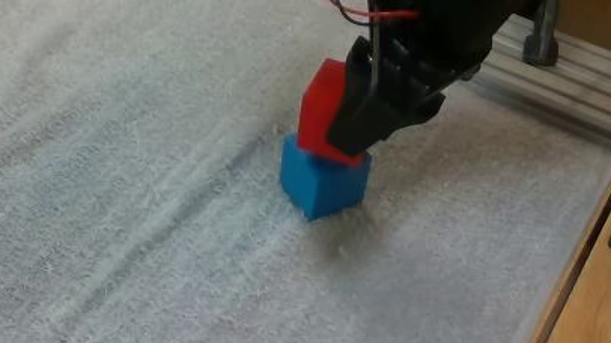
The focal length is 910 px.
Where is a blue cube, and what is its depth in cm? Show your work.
Pixel: (322, 187)
Edge pixels: (282, 171), (363, 194)
Size in the image = sqrt((363 - 282)^2 + (194 - 171)^2) = 84 px
Actual size ≈ 5.4 cm
Depth = focal length * actual size / size in the image = 910 * 5.4 / 84 = 58.5 cm
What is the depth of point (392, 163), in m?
0.625
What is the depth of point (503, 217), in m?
0.597
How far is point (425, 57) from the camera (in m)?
0.433
